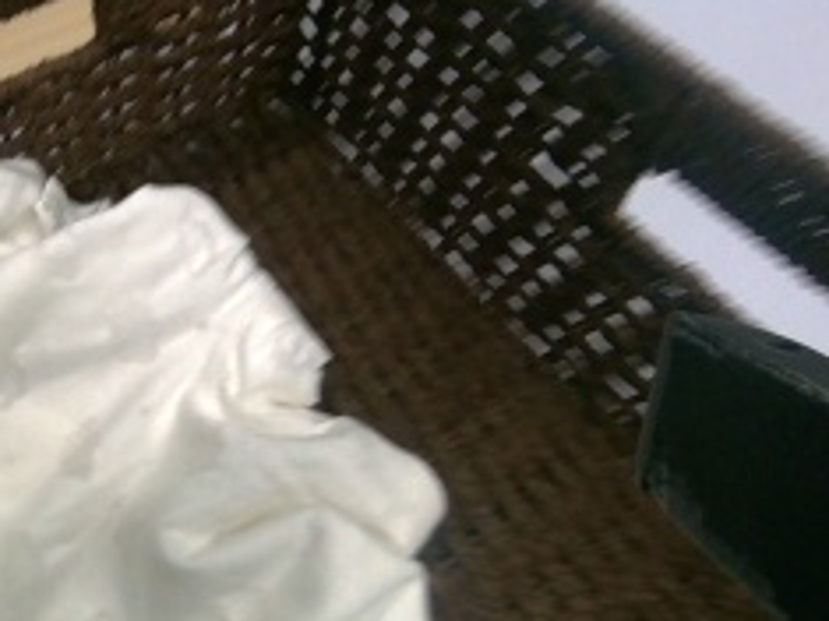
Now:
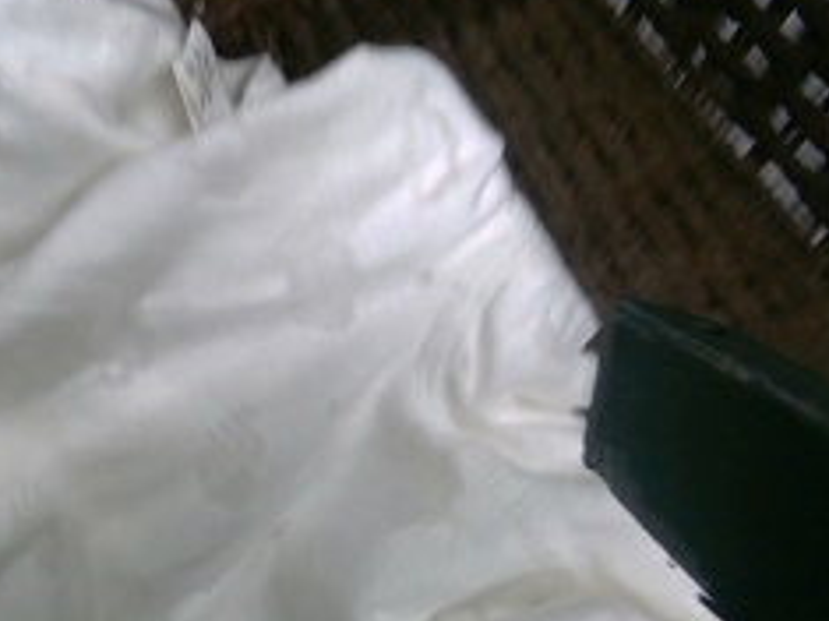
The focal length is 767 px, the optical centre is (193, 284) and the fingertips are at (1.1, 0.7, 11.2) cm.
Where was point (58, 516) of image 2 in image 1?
out of view
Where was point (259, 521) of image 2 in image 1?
[103, 495]
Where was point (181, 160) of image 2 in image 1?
[34, 256]
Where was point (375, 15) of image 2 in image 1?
[186, 170]
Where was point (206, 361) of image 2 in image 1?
[61, 389]
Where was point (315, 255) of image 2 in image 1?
[127, 313]
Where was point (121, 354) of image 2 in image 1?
[5, 387]
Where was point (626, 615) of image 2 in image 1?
[323, 511]
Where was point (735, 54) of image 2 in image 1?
[416, 182]
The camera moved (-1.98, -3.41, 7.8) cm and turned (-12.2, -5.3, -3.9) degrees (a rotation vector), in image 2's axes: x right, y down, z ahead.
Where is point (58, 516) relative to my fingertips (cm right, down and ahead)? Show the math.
Same point in image 1: out of view, so can't triangulate
Depth ≈ 14.1 cm
Right of the camera = (x - centre x) × depth / focal length = (58 - 193) × 14.1 / 767 = -2.5 cm
Down from the camera = (y - centre y) × depth / focal length = (516 - 284) × 14.1 / 767 = 4.3 cm
From the fingertips = (right, down, depth) - fingertips = (-2.5, 4.3, 14.1) - (1.1, 0.7, 11.2) = (-3.6, 3.6, 2.9) cm
Between the fingers? no
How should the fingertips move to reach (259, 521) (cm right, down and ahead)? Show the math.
Same point in image 1: (103, 495)
Lens distortion: small
Without the rotation = (103, 495) rotated by (12.2, 5.3, 3.9) degrees = (168, 322)
Shift in y = 322 - 521 = -199 px
Pixels from centre = 322 - 284 = 38 px
Depth = (focal length × move down - pixels from centre × move ahead) / shift = (767 × (-3.41) - 38 × 7.8) / (-199) = (-2615.47 - 296.4) / (-199) = -2911.87 / (-199) = 14.6 cm
Right of the camera = (x - centre x) × depth / focal length = (259 - 193) × 14.6 / 767 = 1.3 cm
Down from the camera = (y - centre y) × depth / focal length = (521 - 284) × 14.6 / 767 = 4.5 cm
From the fingertips = (right, down, depth) - fingertips = (1.3, 4.5, 14.6) - (1.1, 0.7, 11.2) = (0.2, 3.8, 3.4) cm
Between the fingers? no
